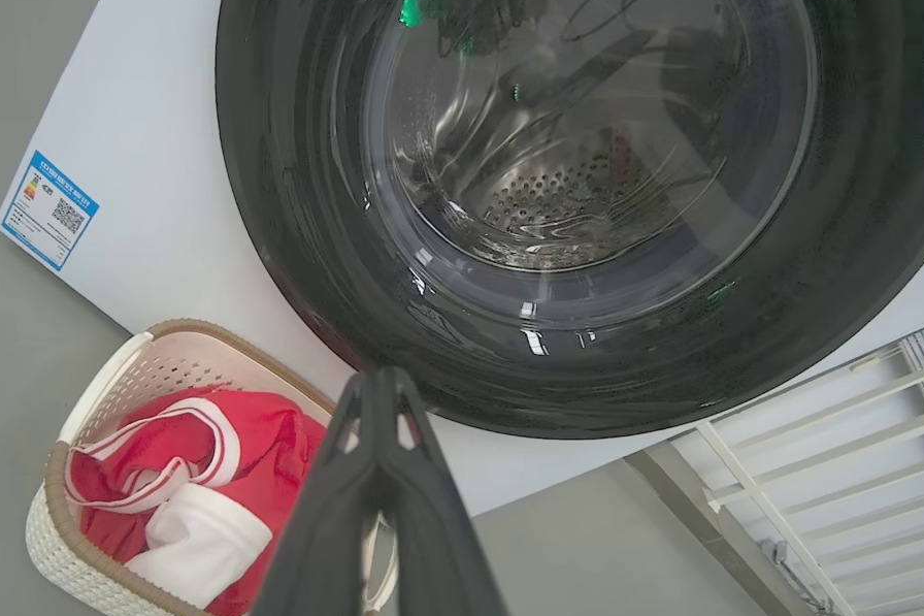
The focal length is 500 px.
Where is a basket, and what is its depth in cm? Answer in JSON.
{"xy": [185, 354], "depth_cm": 42.7}
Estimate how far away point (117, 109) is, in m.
0.361
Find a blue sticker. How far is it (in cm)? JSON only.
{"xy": [52, 209], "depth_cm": 42.3}
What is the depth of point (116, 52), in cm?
33.8
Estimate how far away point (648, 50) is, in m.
0.299
